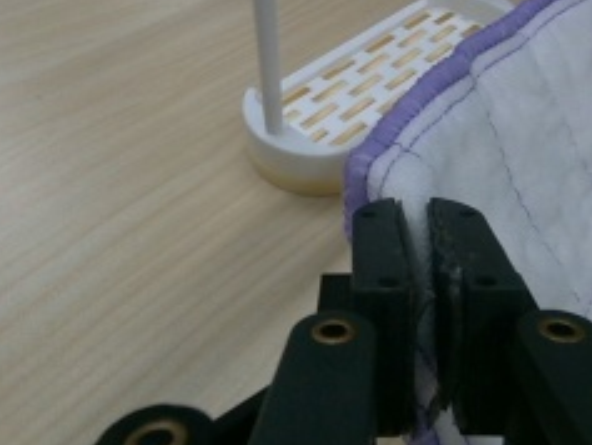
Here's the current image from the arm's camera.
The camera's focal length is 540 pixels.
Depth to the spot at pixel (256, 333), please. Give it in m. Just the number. 0.195
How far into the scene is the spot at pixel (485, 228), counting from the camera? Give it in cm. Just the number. 8.8
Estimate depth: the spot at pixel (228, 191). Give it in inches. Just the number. 9.3
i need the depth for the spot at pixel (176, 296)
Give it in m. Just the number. 0.206
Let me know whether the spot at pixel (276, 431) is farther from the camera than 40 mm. Yep.
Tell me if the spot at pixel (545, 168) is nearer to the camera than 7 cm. Nope.
